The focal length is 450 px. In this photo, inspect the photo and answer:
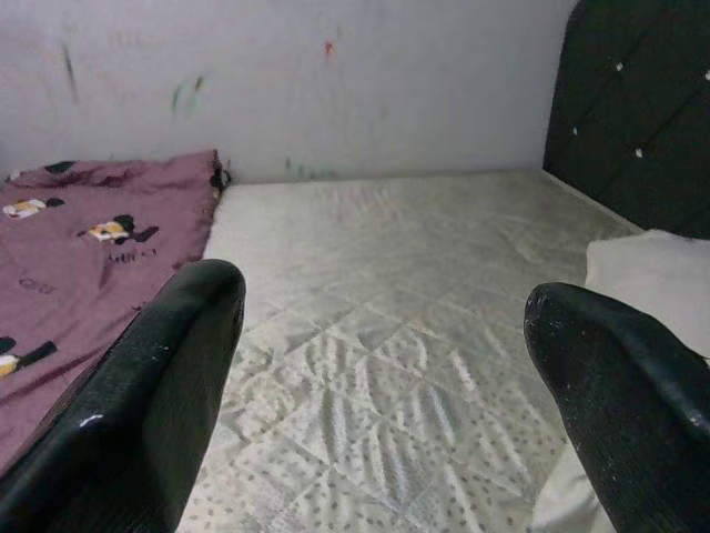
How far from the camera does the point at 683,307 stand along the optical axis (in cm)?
54.3

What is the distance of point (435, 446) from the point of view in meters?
0.547

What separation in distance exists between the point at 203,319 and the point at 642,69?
126.6 centimetres

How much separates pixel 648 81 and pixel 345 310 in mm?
881

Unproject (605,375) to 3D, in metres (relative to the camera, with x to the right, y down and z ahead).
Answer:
(0.041, 0.018, 0.074)

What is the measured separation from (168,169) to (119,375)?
1.392m

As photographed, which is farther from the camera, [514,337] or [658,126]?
[658,126]

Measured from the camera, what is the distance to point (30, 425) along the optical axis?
1.806ft

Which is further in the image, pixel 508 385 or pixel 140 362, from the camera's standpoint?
pixel 508 385

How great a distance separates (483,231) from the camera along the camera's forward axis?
1.096 metres

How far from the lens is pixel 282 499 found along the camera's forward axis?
491 millimetres

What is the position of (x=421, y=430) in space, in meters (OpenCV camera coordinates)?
(0.079, 0.208, 0.571)

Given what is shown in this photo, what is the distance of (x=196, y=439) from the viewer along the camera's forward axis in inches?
3.06

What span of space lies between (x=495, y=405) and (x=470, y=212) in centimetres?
69.5

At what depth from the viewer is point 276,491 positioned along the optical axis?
0.499 m

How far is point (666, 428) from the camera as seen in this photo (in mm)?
60

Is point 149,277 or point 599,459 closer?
point 599,459

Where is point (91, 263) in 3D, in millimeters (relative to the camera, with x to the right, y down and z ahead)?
(-557, -9, 923)

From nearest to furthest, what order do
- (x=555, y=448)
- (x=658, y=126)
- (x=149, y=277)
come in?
(x=555, y=448) < (x=149, y=277) < (x=658, y=126)

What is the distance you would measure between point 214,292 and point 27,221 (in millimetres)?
1308

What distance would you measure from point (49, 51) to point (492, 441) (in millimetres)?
1465

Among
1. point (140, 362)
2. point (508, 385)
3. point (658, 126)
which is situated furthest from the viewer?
point (658, 126)

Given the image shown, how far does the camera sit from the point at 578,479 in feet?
1.311
